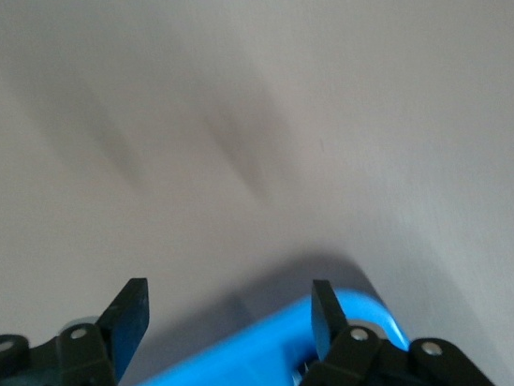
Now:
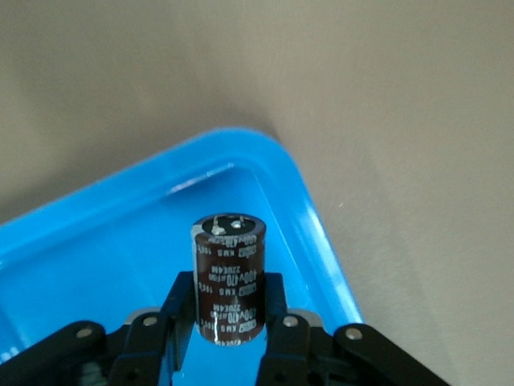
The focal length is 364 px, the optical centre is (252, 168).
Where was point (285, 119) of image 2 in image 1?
[366, 252]
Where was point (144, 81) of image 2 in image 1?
[236, 236]
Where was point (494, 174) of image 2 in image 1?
out of view
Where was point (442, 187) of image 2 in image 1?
out of view
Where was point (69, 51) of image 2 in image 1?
[168, 221]
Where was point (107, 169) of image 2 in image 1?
[214, 310]
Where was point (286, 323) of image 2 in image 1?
on the gripper
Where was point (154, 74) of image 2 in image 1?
[244, 230]
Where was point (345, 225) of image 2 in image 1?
[434, 332]
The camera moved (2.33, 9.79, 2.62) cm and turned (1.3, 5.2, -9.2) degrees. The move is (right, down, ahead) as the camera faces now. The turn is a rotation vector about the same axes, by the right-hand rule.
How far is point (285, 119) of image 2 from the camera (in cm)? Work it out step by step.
Match in image 1: (366, 252)
Lens distortion: small
Corrected for the turn = (366, 252) rotated by (-1.3, -5.2, 9.2) degrees = (316, 273)
Shift in y = 273 - 119 = 154 px
Pixels from centre = 273 - 168 = 105 px
Depth = (focal length * move down - pixels from centre * move ahead) / shift = (364 * 9.79 - 105 * 2.62) / 154 = (3563.56 - 275.1) / 154 = 3288.46 / 154 = 21.4 cm
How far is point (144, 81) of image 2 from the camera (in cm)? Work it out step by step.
Match in image 1: (236, 236)
Lens distortion: small
Corrected for the turn = (236, 236) rotated by (-1.3, -5.2, 9.2) degrees = (191, 239)
Shift in y = 239 - 81 = 158 px
Pixels from centre = 239 - 168 = 71 px
Depth = (focal length * move down - pixels from centre * move ahead) / shift = (364 * 9.79 - 71 * 2.62) / 158 = (3563.56 - 186.02) / 158 = 3377.54 / 158 = 21.4 cm
